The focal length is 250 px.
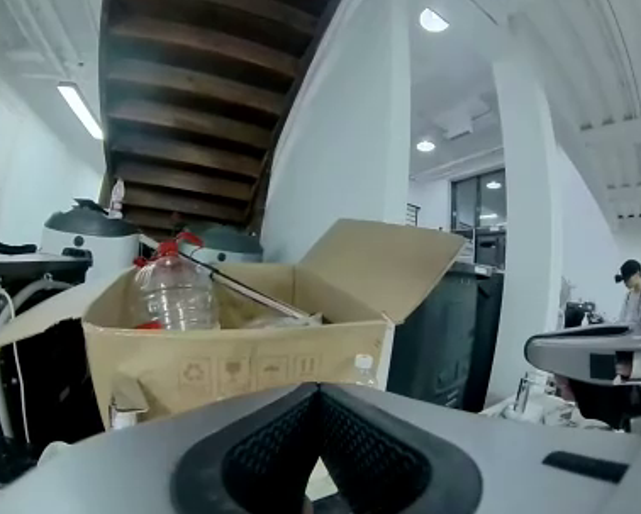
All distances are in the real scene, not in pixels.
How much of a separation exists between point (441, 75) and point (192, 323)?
5141 mm

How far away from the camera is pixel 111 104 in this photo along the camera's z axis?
4.177ft

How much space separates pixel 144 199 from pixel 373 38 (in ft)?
6.80

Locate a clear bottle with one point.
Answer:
[172,296]

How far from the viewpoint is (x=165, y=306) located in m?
0.59

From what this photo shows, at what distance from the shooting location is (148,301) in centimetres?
57.3

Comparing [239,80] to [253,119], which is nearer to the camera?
[239,80]

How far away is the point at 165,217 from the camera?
81.78 inches

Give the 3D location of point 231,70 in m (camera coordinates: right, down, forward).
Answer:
(-0.558, -1.163, 1.344)

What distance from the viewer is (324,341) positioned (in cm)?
42.3

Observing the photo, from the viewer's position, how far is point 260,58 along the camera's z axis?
1280 millimetres

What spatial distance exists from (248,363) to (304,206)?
3.871 feet

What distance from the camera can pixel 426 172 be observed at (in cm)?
604.8

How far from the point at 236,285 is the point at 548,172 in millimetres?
1479

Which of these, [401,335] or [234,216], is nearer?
[401,335]

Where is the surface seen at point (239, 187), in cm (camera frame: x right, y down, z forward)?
(-69.0, -59.6, 210.2)

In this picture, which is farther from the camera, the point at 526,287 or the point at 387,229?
the point at 526,287

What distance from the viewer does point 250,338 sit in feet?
1.24
